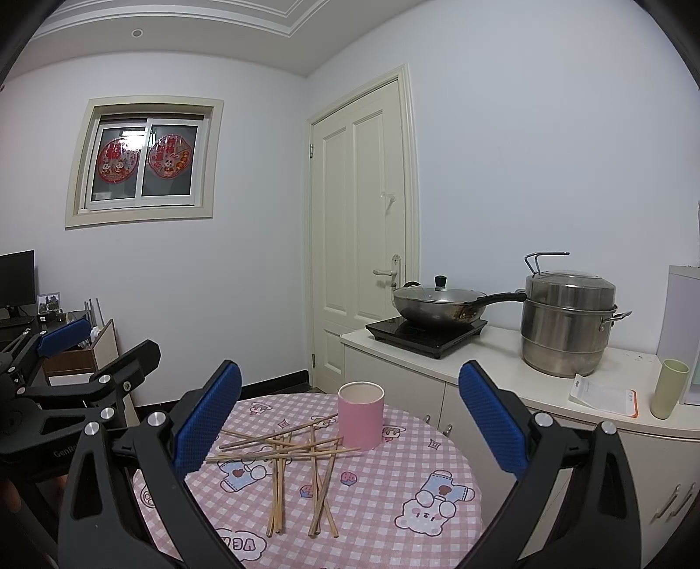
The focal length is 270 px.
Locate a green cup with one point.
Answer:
[667, 387]

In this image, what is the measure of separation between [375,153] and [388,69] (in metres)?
0.556

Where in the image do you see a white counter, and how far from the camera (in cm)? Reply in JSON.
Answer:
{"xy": [502, 372], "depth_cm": 55.4}

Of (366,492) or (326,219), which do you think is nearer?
(366,492)

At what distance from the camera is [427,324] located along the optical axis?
77.2 centimetres

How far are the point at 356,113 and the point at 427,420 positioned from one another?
1617mm

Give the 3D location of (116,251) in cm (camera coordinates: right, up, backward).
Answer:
(-136.9, 20.2, -114.9)

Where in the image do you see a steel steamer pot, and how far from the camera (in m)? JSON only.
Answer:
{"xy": [568, 319], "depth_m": 0.456}

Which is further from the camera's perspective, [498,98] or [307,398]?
[498,98]

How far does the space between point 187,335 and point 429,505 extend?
165.1 cm

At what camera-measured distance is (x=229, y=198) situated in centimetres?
157.8

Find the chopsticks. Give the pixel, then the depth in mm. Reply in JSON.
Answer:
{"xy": [297, 455], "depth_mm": 387}

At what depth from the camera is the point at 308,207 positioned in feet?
6.160

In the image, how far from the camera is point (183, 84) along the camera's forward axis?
1204 mm

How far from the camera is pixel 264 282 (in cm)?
179.1

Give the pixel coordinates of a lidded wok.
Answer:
(437, 301)

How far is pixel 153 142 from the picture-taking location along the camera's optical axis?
1257 mm

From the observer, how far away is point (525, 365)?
0.572 m

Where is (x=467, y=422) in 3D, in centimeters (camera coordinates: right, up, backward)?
(27.6, -31.8, -52.9)

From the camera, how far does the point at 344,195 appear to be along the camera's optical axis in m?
1.566

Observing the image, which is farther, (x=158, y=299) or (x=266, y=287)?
(x=266, y=287)

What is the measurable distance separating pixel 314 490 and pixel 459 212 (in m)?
1.050
